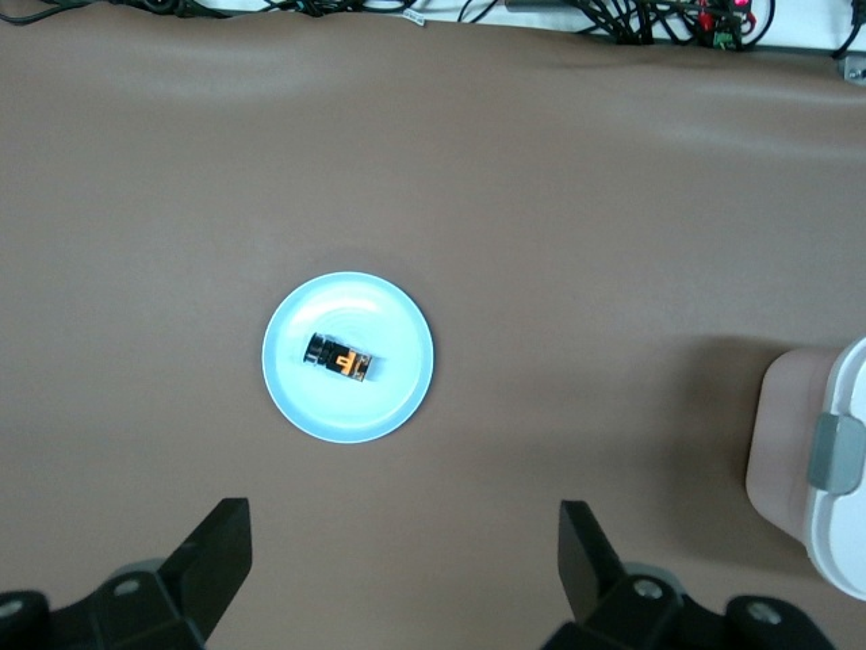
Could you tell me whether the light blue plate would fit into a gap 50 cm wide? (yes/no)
yes
